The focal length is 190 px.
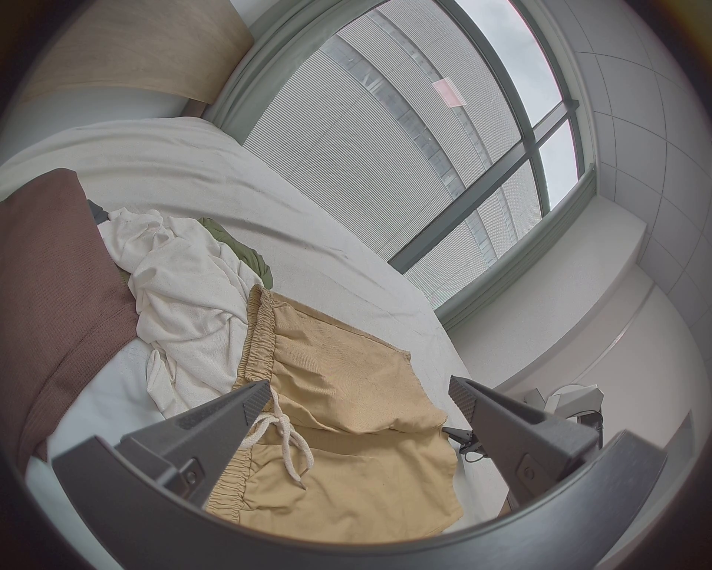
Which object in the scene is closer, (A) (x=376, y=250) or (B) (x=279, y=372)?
(B) (x=279, y=372)

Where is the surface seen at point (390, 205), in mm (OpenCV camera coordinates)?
(248, -546, 1232)

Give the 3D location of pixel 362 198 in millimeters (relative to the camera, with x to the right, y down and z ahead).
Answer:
(56, -557, 1168)

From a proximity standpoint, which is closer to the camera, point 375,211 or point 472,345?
point 375,211

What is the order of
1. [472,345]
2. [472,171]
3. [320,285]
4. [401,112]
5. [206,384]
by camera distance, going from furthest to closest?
[472,345]
[472,171]
[401,112]
[320,285]
[206,384]

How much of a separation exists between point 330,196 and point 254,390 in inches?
47.37

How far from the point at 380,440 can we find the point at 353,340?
205 mm

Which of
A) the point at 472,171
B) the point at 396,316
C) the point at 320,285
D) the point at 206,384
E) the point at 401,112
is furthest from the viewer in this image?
the point at 472,171

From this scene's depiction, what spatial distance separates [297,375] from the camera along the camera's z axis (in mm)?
208

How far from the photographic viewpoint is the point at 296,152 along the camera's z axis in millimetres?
918

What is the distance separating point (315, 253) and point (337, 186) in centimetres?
73.6

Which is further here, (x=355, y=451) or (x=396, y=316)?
(x=396, y=316)

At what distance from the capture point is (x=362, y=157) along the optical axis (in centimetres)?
100.7

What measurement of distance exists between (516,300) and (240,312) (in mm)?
2210

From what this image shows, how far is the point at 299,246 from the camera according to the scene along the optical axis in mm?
509

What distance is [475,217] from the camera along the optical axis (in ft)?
4.217

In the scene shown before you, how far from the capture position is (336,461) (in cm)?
19.2

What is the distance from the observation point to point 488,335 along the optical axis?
5.343ft

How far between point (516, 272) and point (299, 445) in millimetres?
2197

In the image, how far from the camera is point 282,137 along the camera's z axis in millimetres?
852

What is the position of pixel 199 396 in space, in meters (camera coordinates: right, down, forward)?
(-0.141, 0.102, 0.129)

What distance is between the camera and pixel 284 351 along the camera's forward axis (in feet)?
0.704

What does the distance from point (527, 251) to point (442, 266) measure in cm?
93.4
